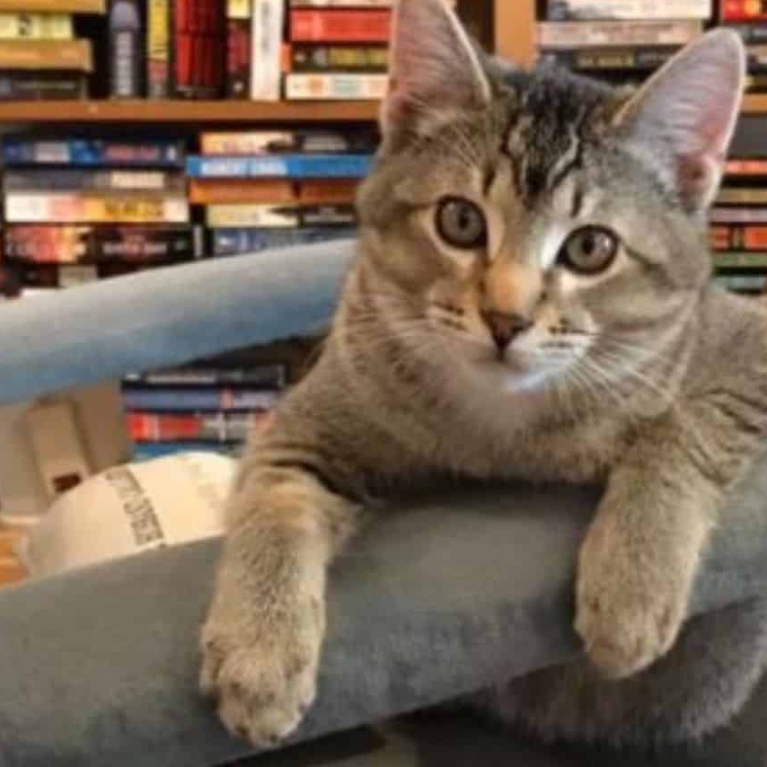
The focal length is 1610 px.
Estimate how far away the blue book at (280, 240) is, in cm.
227.1
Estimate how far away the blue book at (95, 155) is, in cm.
226.2
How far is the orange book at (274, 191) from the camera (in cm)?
226.6
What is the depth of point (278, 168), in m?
2.250
